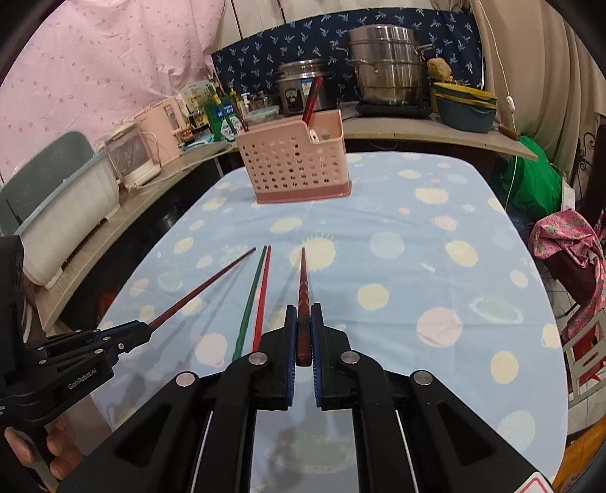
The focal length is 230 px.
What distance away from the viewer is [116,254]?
657mm

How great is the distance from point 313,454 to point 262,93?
4.496ft

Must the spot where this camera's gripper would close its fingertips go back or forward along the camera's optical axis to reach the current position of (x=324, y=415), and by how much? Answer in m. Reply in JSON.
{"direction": "forward", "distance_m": 0.038}

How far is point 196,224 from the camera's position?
0.458 m

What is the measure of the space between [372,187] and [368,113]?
0.523 m

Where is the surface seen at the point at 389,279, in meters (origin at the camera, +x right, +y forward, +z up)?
(0.098, 0.257, -0.028)

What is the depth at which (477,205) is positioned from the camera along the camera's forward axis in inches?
12.57

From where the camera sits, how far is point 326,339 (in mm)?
90

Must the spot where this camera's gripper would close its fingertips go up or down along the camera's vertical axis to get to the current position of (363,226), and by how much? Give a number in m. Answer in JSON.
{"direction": "up", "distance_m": 0.078}

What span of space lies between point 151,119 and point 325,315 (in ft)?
2.935

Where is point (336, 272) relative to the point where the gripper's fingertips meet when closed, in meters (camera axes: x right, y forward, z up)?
(0.037, 0.154, 0.016)

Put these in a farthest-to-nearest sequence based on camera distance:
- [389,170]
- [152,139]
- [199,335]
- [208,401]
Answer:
[152,139], [389,170], [199,335], [208,401]

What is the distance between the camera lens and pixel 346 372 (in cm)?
7.1

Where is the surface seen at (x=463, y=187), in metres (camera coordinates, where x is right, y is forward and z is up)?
(0.308, 0.367, 0.132)

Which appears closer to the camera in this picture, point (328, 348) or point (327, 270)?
point (328, 348)

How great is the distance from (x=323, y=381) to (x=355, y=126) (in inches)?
29.68

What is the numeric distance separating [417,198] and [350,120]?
20.67 inches

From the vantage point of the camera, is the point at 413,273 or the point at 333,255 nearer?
the point at 413,273

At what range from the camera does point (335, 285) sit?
26.9 centimetres

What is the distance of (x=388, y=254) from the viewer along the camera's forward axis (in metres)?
0.284

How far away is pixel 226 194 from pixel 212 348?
40.0 cm

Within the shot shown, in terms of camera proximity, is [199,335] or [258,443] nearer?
[258,443]

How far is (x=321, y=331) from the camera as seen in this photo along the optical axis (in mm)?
95

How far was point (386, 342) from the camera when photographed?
204 mm

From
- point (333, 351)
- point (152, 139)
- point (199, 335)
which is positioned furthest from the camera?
point (152, 139)

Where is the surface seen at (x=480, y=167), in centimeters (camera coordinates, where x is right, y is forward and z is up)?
(60.7, 60.1, 30.4)

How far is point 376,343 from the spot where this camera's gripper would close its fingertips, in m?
0.113
